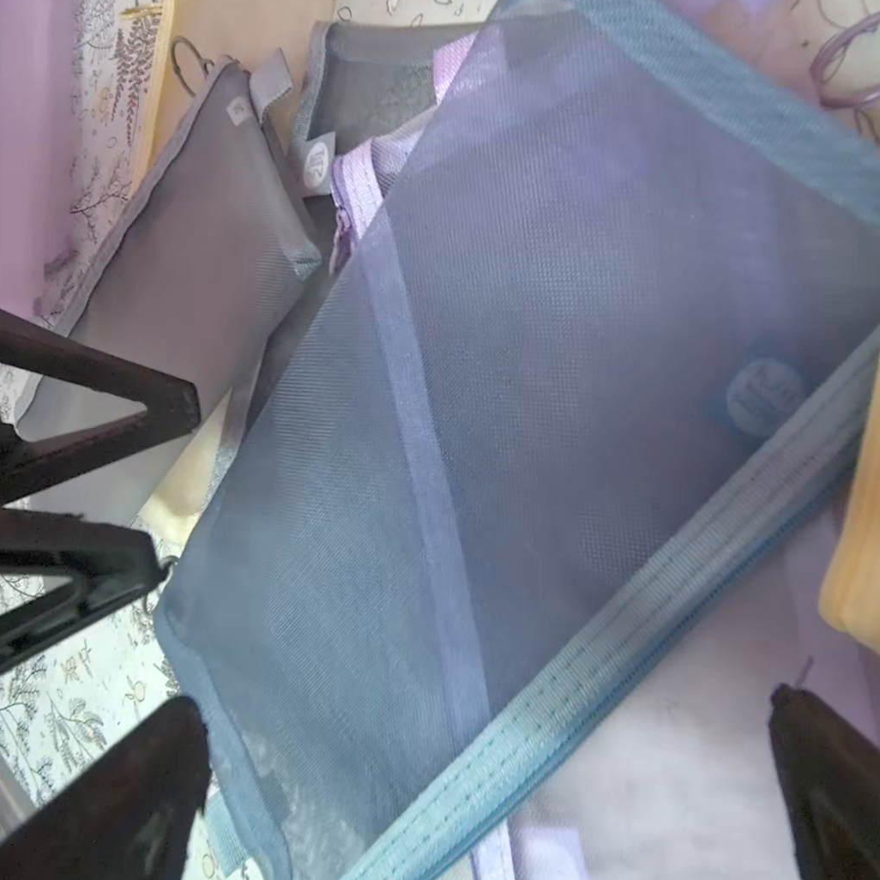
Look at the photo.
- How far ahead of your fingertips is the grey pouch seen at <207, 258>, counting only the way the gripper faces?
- roughly 6.5 inches
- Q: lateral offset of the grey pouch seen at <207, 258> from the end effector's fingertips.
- 4.4 inches to the left
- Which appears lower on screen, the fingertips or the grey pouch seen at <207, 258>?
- the fingertips
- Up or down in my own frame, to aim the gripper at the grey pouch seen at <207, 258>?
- up
